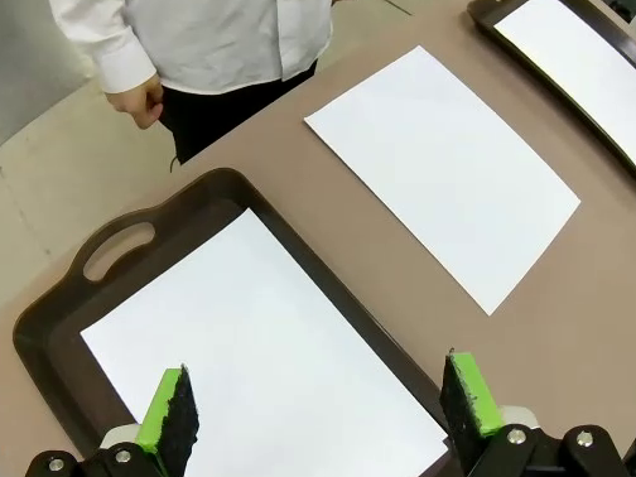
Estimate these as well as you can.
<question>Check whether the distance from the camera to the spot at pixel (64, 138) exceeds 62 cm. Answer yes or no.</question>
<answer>Yes</answer>
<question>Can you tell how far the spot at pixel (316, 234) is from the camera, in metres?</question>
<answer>0.462</answer>
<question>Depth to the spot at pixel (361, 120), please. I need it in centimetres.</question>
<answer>51.6</answer>
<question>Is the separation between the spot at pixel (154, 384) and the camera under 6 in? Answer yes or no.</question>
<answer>No</answer>
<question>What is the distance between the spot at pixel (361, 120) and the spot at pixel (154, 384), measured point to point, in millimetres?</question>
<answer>361</answer>
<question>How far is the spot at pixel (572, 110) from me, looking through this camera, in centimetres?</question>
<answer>55.9</answer>
